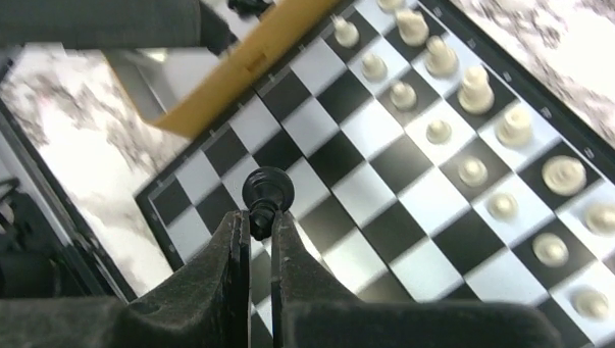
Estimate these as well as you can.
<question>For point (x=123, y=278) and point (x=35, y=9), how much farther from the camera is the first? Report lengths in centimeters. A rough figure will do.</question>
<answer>27cm</answer>
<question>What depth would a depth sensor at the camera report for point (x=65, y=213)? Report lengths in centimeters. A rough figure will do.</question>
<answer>42cm</answer>
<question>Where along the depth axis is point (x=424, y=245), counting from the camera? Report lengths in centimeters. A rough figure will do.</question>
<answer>28cm</answer>
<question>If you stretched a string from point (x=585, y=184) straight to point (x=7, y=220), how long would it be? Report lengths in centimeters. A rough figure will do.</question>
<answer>50cm</answer>
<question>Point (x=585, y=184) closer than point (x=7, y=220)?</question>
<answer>Yes</answer>
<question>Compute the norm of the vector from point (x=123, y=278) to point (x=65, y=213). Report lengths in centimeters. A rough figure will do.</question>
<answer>10cm</answer>
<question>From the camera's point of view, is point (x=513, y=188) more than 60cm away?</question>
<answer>No</answer>
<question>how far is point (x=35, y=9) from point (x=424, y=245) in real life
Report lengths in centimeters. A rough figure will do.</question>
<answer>24cm</answer>
